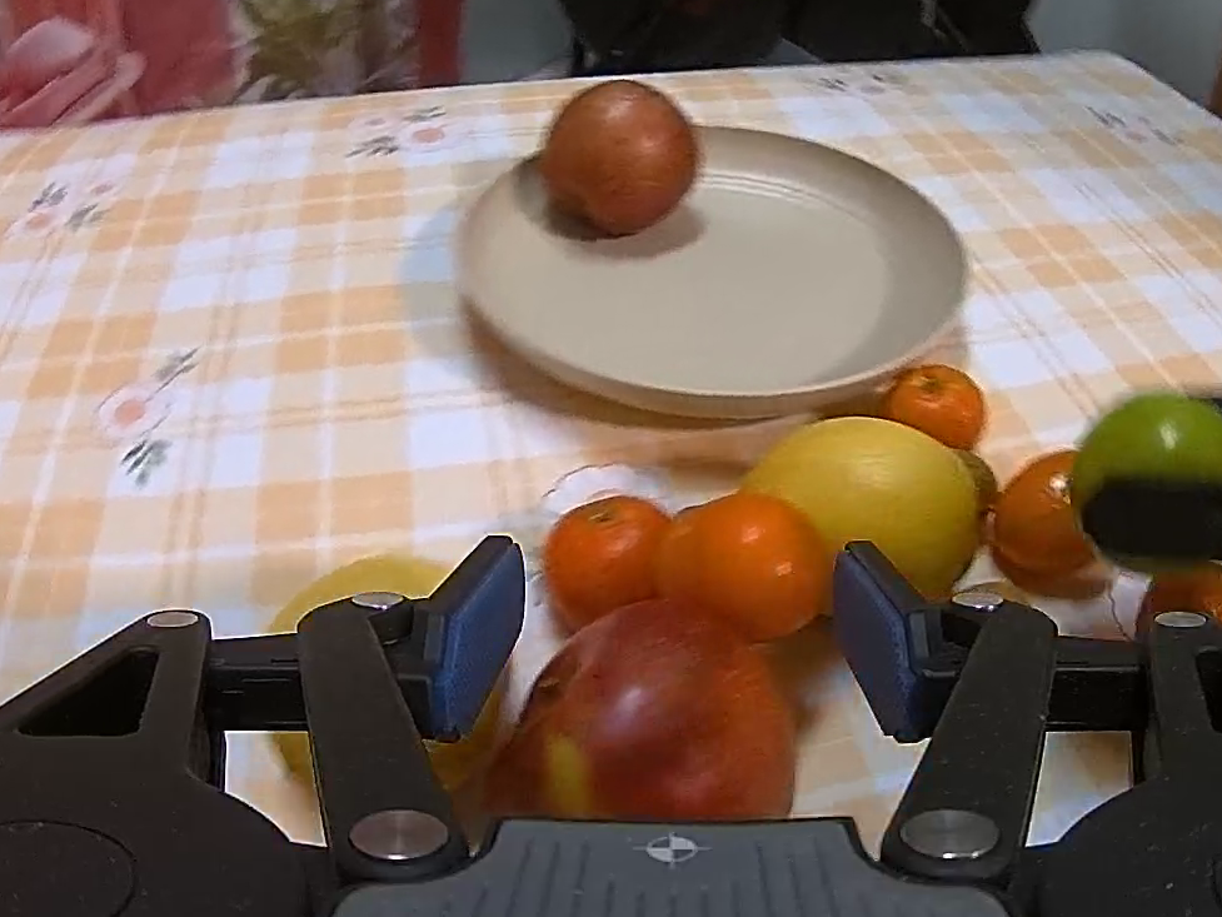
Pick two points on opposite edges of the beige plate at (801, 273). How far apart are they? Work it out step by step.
Physical span ~ 19.0 cm
Edge pixels: (458, 272), (966, 272)
Span in pixels = 966 - 458 = 508 px
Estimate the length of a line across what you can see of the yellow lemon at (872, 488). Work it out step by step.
Physical span ~ 5.9 cm
Edge pixels: (780, 442), (979, 542)
Span in pixels = sqrt((979 - 780)**2 + (542 - 442)**2) = 223 px
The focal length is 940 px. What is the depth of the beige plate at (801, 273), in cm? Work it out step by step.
Depth = focal length * physical span / span in pixels = 940 * 19.0 / 508 = 35.2 cm
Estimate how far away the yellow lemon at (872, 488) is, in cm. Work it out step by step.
Depth = focal length * physical span / span in pixels = 940 * 5.9 / 223 = 24.9 cm
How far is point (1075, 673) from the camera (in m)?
0.093
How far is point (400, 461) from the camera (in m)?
0.291
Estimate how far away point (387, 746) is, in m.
0.073
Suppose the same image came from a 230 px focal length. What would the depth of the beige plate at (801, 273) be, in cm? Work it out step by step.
Depth = focal length * physical span / span in pixels = 230 * 19.0 / 508 = 8.6 cm
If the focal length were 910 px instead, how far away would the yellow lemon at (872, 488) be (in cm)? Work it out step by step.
Depth = focal length * physical span / span in pixels = 910 * 5.9 / 223 = 24.1 cm
